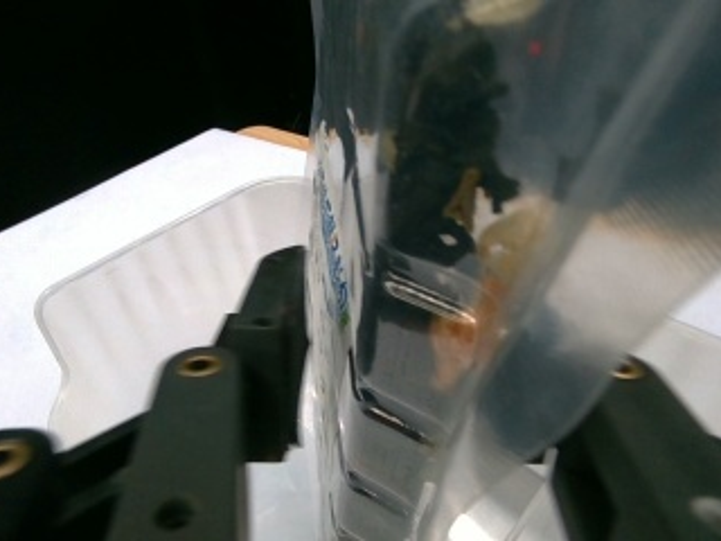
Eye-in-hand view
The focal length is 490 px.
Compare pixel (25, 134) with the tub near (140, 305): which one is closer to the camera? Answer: The tub near (140, 305).
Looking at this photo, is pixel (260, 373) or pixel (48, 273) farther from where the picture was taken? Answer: Pixel (48, 273), by depth.
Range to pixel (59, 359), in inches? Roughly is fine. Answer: I'd estimate 7 inches.
